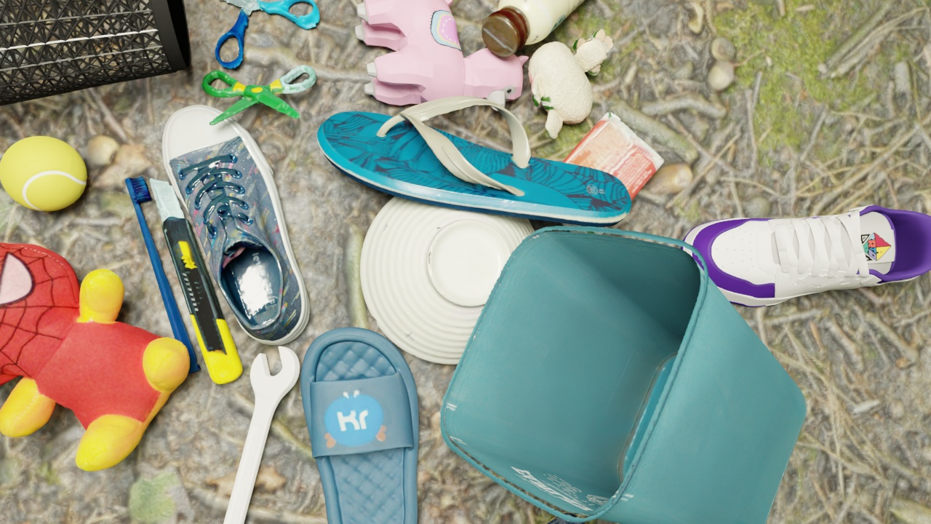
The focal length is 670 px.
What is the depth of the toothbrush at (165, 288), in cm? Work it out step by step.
Edge pixels: (134, 178), (196, 371)
Actual size parallel to the image plane ≈ 18.6 cm
Apparent size = √((196 − 134)² + (371 − 178)²) = 203 px
Depth = focal length × actual size ÷ apparent size = 670 × 18.6 ÷ 203 = 61.4 cm
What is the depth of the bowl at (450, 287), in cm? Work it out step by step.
Edge pixels: (495, 215), (415, 356)
Actual size parallel to the image plane ≈ 14.5 cm
Apparent size = √((495 − 415)² + (356 − 215)²) = 162 px
Depth = focal length × actual size ÷ apparent size = 670 × 14.5 ÷ 162 = 60.0 cm
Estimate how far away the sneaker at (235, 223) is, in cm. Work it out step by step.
Edge pixels: (190, 106), (294, 340)
Actual size parallel to the image plane ≈ 22.8 cm
Apparent size = √((294 − 190)² + (340 − 106)²) = 256 px
Depth = focal length × actual size ÷ apparent size = 670 × 22.8 ÷ 256 = 59.7 cm
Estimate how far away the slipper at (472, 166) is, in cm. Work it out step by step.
Edge pixels: (317, 143), (623, 184)
Actual size parallel to the image plane ≈ 27.4 cm
Apparent size = √((623 − 317)² + (184 − 143)²) = 309 px
Depth = focal length × actual size ÷ apparent size = 670 × 27.4 ÷ 309 = 59.4 cm
